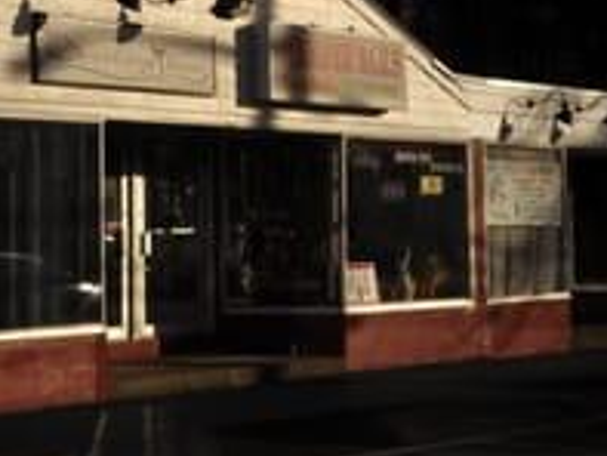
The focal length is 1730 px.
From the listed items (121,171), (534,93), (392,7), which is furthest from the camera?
(392,7)

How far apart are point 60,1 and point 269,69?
2728 millimetres

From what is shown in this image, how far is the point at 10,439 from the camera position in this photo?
44.9 feet

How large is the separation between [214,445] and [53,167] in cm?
354

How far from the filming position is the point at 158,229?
19.3 m

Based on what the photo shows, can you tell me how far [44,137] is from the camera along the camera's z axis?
15648 millimetres

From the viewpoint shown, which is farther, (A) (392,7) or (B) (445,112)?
(A) (392,7)

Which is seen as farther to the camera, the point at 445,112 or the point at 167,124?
the point at 445,112

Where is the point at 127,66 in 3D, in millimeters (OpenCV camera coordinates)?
(-1674, -1542, 16358)

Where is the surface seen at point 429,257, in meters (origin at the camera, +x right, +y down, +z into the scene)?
(1.48, 0.34, 20.39)

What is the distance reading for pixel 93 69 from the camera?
1600 centimetres

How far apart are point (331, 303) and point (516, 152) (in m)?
4.09

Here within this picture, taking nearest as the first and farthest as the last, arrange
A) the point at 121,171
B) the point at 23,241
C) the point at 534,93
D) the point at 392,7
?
1. the point at 23,241
2. the point at 121,171
3. the point at 534,93
4. the point at 392,7

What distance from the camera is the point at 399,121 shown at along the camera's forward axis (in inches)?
782

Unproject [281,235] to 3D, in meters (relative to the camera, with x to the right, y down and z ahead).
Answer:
(-0.25, 0.09, 19.95)

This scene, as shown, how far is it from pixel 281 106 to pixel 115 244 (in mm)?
2365

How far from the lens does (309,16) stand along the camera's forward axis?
18904mm

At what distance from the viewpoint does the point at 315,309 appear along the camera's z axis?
63.3ft

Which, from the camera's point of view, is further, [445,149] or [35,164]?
[445,149]

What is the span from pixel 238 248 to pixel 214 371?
286 cm

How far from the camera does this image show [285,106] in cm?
1822

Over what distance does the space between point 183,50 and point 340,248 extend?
326 centimetres

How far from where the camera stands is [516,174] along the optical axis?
2185cm
